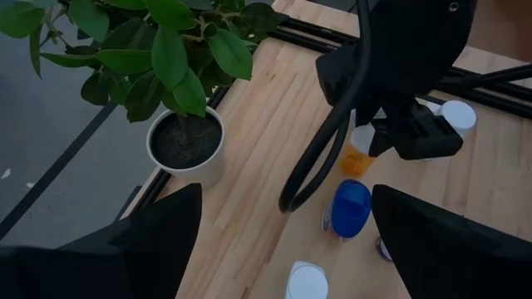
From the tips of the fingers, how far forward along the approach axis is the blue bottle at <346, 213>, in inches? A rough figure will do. 6 in
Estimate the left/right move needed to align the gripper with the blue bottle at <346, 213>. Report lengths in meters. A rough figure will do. Right: 0.08 m
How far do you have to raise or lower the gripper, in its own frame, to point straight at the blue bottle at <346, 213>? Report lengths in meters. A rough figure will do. Down: 0.11 m
